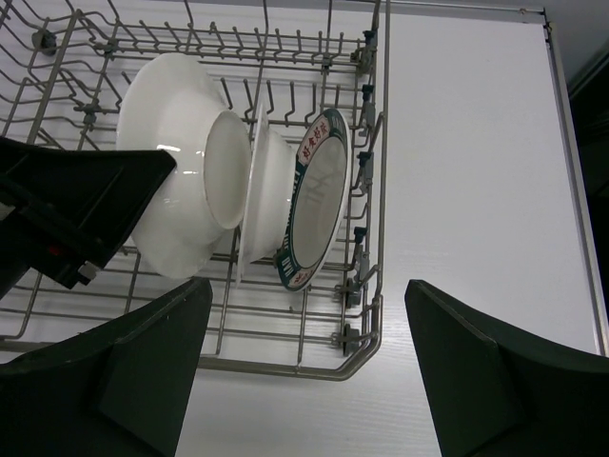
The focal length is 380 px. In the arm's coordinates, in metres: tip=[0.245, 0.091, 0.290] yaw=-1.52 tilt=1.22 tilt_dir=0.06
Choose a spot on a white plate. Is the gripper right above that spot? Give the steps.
White plate: at (273, 159)
Going straight down, the gripper lands at: (314, 344)
Gap right in the image ~ -0.031 m
Gap up in the image ~ 0.139 m
Image right, in the arm's axes = (cos(yaw), sin(yaw)) = (cos(-1.52), sin(-1.52)) = (0.051, -0.999)
Image up, in the arm's axes = (-sin(yaw), cos(yaw)) = (0.999, 0.051)
Move = gap right * image right + gap up * image up = -0.031 * (0.051, -0.999) + 0.139 * (0.999, 0.051) = (0.137, 0.038) m
Target = tip + move = (0.245, 0.091) + (0.137, 0.038) = (0.382, 0.129) m
Length of the move = sqrt(0.137**2 + 0.038**2) = 0.142 m
Lined up (within 0.02 m)? 0.142 >= 0.02, so no
